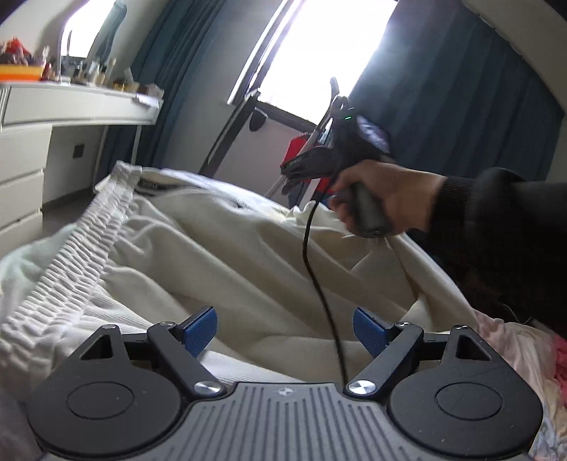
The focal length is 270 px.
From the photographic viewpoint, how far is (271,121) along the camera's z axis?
153.9 cm

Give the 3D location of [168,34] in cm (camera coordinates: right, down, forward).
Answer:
(-75.6, -140.0, 118.4)

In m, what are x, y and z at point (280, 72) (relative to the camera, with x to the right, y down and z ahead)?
(-0.027, -1.189, 1.504)

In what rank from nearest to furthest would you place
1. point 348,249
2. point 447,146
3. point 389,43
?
point 348,249
point 389,43
point 447,146

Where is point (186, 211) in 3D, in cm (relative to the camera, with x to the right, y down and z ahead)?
(-11.2, -4.2, 28.8)

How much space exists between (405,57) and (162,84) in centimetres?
156.6

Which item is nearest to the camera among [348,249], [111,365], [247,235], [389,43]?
[111,365]

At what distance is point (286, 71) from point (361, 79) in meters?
0.507

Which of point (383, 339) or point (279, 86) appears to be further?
point (279, 86)

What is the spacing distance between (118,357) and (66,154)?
1707mm

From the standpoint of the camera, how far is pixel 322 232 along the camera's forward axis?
35.4 centimetres

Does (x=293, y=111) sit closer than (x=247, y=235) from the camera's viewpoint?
No

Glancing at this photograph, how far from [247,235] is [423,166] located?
1660 millimetres

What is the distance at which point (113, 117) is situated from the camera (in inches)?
37.42

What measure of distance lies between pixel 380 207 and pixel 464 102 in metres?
1.803

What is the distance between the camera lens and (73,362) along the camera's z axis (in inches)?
2.26

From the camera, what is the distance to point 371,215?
277 mm

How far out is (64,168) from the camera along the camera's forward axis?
1.130m

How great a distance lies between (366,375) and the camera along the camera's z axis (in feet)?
0.220

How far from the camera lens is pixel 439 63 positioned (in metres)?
1.218

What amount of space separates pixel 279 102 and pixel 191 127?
2.006 ft

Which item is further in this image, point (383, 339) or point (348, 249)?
point (348, 249)

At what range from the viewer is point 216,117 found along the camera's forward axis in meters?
1.533
